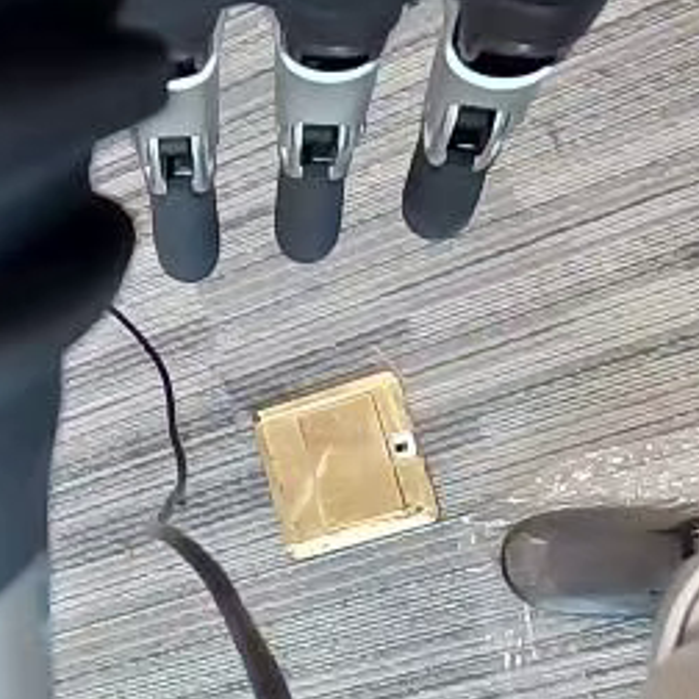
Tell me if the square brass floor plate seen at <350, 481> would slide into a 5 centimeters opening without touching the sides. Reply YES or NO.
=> NO
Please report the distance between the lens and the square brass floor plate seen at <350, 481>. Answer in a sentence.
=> The camera sees the square brass floor plate seen at <350, 481> at a depth of 57.7 centimeters.
